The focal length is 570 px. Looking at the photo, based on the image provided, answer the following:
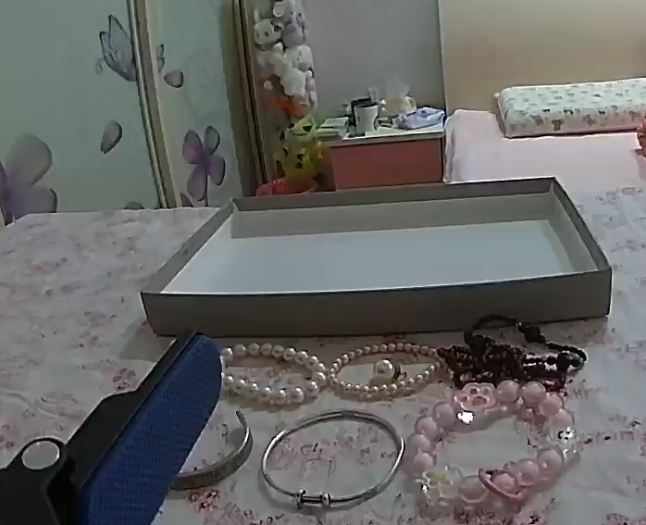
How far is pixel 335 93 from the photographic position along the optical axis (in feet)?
8.083

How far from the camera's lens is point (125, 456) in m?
0.081

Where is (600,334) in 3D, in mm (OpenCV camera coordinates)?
(171, 50, 328)

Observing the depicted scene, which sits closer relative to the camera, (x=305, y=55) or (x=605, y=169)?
(x=605, y=169)

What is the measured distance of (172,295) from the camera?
1.304ft

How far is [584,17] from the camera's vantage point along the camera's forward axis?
2022 mm

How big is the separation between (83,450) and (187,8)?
214.3 cm

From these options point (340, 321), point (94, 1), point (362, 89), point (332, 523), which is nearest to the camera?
point (332, 523)

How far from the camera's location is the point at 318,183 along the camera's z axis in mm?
2374

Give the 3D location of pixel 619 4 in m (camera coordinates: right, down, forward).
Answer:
(1.208, -1.064, 1.961)

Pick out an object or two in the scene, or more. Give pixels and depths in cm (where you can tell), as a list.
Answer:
- thin silver bangle [331, 459]
- pink bead bracelet [498, 450]
- shallow grey box [368, 297]: 36.5 cm

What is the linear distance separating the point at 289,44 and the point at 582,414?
86.98 inches

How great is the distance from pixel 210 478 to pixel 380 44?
2.325 meters

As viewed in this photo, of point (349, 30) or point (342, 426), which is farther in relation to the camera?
point (349, 30)

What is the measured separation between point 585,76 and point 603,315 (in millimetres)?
2141

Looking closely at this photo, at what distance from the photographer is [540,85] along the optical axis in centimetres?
216.1

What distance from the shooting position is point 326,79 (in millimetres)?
2447

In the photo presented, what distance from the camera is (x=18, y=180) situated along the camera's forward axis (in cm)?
120.1
